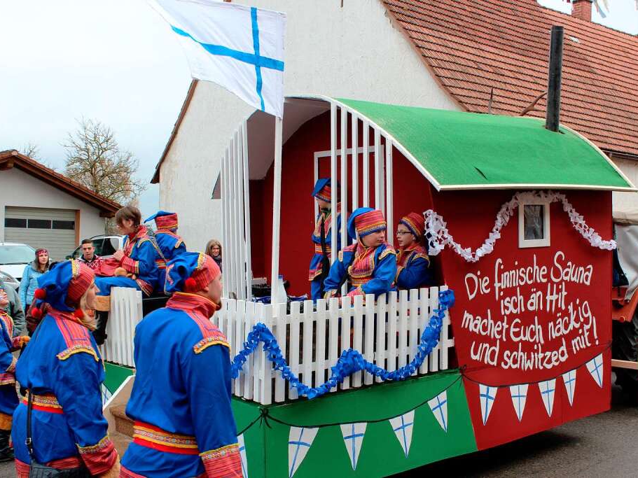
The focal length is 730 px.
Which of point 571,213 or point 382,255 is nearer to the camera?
point 382,255

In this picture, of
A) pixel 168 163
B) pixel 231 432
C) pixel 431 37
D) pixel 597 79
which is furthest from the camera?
pixel 168 163

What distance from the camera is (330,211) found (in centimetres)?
728

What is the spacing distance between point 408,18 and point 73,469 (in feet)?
40.4

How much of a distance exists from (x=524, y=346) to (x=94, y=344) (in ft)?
13.3

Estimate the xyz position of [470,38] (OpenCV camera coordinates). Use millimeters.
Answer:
(3121, -4133, 14907)

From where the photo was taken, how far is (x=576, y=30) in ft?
62.7

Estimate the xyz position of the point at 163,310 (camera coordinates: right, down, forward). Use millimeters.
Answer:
(-678, 311, 3175)

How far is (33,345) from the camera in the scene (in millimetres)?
3681

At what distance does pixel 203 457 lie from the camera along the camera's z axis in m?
2.92

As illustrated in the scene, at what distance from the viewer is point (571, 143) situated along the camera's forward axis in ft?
25.1

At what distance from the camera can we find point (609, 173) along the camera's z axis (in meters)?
7.42

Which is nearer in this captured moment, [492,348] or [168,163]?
[492,348]

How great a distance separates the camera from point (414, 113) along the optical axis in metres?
6.67

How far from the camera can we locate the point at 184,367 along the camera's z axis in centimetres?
295

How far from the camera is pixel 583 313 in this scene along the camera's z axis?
704cm

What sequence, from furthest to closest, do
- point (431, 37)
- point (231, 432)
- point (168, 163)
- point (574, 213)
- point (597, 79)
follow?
point (168, 163)
point (597, 79)
point (431, 37)
point (574, 213)
point (231, 432)

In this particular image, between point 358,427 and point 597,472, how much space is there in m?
2.53

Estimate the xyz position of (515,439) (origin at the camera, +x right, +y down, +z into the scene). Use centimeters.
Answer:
(172, 176, 633)

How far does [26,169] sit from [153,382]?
2441 cm

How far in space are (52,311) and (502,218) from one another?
394 cm

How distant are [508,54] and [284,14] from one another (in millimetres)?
11056

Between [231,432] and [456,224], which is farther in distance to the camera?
[456,224]
